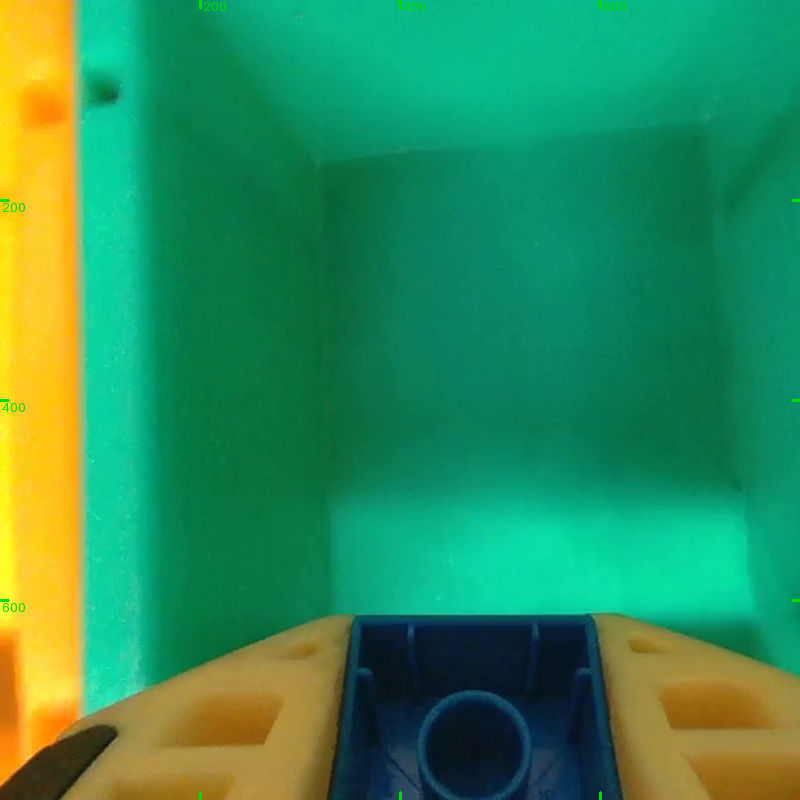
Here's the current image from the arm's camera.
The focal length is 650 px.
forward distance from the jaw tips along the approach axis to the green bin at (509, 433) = 0.068 metres
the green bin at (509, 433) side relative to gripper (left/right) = right
